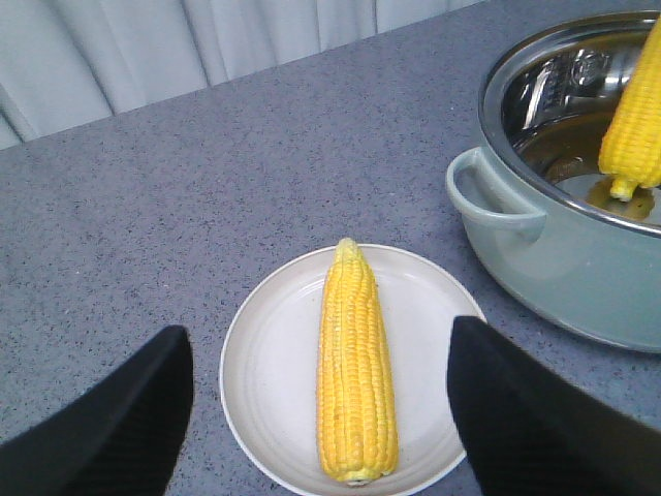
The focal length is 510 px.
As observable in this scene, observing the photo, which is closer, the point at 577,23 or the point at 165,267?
the point at 577,23

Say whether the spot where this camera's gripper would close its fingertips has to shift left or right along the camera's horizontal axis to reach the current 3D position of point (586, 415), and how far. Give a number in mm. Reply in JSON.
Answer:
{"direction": "right", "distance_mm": 39}

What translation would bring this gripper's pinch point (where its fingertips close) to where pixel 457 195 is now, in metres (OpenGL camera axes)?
(0.088, 0.049, -0.204)

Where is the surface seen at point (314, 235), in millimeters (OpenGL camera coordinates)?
(-4, -10, -486)

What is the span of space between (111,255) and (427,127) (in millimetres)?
359

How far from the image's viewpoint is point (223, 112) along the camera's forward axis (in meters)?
0.65

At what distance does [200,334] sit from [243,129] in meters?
0.28

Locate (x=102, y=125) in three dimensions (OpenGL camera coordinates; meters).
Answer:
(-0.278, 0.128, -0.661)

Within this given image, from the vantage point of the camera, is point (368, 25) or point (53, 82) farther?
point (368, 25)

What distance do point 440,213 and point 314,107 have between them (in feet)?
0.75

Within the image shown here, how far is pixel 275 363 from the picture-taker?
394 mm

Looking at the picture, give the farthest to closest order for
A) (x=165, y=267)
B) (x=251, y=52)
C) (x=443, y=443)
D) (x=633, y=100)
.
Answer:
(x=251, y=52) → (x=165, y=267) → (x=633, y=100) → (x=443, y=443)

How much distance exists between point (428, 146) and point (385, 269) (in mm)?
180

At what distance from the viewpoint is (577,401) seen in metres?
0.08

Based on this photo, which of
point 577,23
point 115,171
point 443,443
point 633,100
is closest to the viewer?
point 443,443

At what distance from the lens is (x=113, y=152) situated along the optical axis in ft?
2.04

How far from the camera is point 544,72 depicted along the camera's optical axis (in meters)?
0.42

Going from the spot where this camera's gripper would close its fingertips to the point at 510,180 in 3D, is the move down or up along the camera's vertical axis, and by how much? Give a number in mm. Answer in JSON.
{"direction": "up", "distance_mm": 58}

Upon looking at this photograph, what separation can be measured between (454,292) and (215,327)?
200mm

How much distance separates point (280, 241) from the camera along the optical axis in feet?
1.60

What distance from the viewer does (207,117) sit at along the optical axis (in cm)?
64.1

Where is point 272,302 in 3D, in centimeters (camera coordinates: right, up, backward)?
(-3.8, -6.4, -42.0)

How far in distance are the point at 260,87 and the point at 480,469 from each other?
2.036 feet

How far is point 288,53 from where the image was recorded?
0.70 metres

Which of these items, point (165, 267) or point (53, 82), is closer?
point (165, 267)

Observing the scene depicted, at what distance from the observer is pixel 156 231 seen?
0.52m

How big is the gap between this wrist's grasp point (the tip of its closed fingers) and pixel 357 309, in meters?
0.25
